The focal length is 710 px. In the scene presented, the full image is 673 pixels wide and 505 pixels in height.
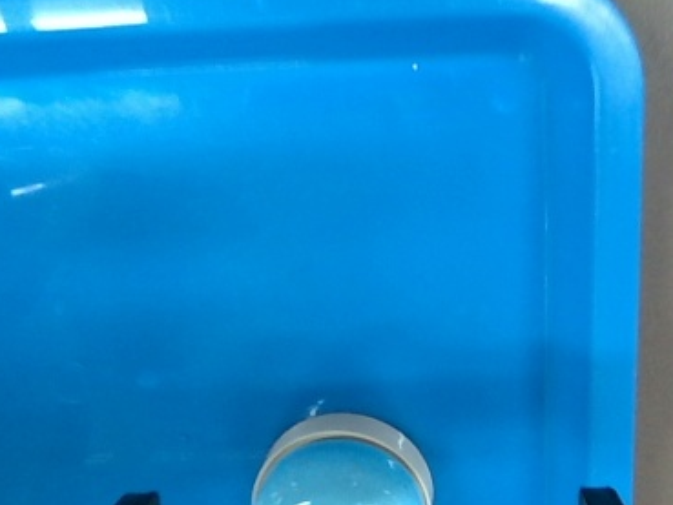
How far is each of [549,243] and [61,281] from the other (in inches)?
6.68

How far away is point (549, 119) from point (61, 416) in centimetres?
20.4

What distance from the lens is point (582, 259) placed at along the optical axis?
8.08 inches

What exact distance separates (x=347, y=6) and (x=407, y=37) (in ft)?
0.072

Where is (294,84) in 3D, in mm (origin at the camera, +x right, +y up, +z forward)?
(-13, 54, 230)

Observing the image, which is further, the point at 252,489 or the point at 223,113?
the point at 252,489

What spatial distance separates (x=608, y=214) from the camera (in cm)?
19.6

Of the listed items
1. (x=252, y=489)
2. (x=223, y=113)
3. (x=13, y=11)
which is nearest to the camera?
(x=13, y=11)

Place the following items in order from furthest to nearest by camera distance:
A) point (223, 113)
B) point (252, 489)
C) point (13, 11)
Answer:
point (252, 489), point (223, 113), point (13, 11)

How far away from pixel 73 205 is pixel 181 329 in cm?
5.6

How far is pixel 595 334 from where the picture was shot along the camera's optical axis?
204 mm

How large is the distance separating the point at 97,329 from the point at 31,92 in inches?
3.30

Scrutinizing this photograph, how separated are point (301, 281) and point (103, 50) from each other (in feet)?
0.313

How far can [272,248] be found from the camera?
24.4 cm

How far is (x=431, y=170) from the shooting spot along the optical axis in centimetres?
22.8

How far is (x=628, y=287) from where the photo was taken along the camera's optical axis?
19.9cm

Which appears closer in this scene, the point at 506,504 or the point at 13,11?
the point at 13,11

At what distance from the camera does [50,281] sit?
0.260 metres

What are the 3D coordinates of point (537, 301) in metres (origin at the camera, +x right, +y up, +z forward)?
(0.068, -0.017, 0.232)

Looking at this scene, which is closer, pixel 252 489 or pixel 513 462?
pixel 513 462

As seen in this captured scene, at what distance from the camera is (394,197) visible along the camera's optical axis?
23.3 cm

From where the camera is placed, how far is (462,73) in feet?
0.721

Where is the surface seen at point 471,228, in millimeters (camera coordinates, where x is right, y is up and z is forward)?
(45, 8, 231)
